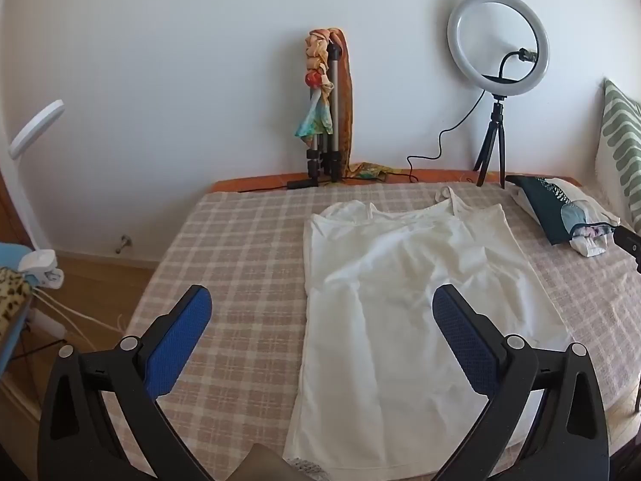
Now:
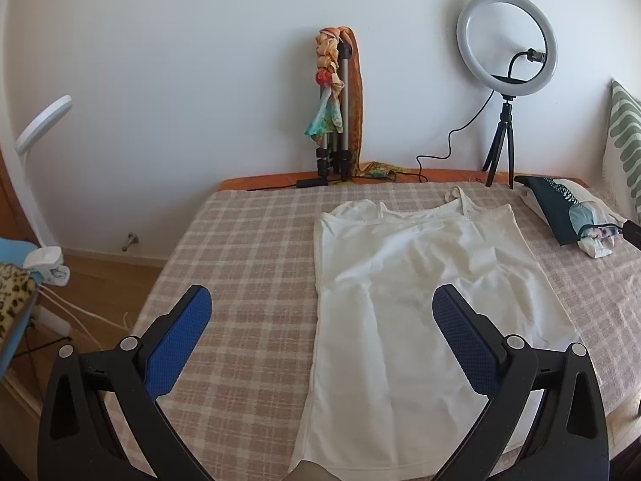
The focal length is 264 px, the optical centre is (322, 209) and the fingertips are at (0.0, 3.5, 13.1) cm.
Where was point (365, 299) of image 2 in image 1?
[354, 299]
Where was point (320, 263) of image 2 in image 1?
[309, 265]
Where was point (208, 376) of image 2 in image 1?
[199, 377]
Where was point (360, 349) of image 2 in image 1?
[348, 350]
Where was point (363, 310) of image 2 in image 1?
[352, 310]
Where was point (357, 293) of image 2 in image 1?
[346, 294]
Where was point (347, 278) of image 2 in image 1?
[336, 279]
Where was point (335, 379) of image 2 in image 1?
[324, 379]
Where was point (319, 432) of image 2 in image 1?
[308, 432]
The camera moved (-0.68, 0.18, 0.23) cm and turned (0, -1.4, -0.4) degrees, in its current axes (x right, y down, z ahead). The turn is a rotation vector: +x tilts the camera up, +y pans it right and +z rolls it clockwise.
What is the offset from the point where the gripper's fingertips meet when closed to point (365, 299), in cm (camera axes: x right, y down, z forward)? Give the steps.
In image 1: (354, 299)
Lens distortion: small
Without the rotation = (354, 299) rotated by (0, 1.4, 0.4) degrees = (360, 300)
Shift in x = 360 - 365 = -5 px, too small to triangulate
Estimated depth ≈ 30.5 cm
Right of the camera ≈ 5.2 cm
Down from the camera ≈ 10.9 cm
From the fingertips = (right, down, depth) - fingertips = (5.2, 10.9, 30.5) - (0.0, 3.5, 13.1) = (5.2, 7.4, 17.4) cm
Between the fingers? no
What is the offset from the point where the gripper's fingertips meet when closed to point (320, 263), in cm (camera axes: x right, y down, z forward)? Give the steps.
In image 1: (309, 265)
Lens distortion: small
Without the rotation = (309, 265) rotated by (0, 1.4, 0.4) degrees = (315, 265)
Shift in x = 315 - 320 = -5 px, too small to triangulate
Estimated depth ≈ 37.0 cm
Right of the camera = (x - centre x) × depth / focal length = (320 - 322) × 37.0 / 264 = -0.3 cm
Down from the camera = (y - centre y) × depth / focal length = (263 - 209) × 37.0 / 264 = 7.6 cm
From the fingertips = (right, down, depth) - fingertips = (-0.3, 7.6, 37.0) - (0.0, 3.5, 13.1) = (-0.3, 4.1, 23.9) cm
Between the fingers? no
